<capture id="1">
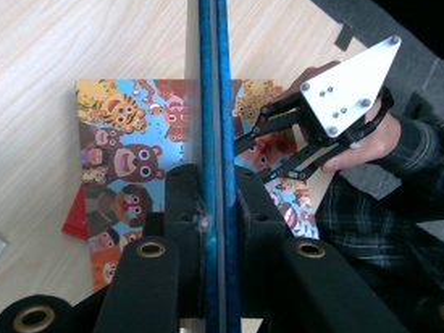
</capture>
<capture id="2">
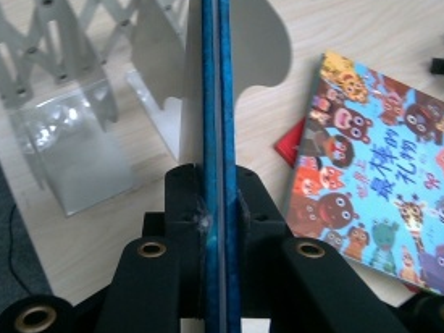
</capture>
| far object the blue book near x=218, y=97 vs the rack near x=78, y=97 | The rack. |
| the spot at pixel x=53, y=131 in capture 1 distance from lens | 0.366 m. |
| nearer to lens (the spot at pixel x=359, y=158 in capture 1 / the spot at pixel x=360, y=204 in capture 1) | The spot at pixel x=359, y=158 in capture 1. |
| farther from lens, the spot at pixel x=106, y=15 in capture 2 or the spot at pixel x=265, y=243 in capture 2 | The spot at pixel x=106, y=15 in capture 2. |
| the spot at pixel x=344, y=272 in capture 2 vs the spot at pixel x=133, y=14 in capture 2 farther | The spot at pixel x=133, y=14 in capture 2. |
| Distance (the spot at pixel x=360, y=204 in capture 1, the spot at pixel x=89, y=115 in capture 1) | 0.412 m. |
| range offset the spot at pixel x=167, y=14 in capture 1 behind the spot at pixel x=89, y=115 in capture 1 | 0.107 m. |
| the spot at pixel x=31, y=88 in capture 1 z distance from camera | 0.368 m. |
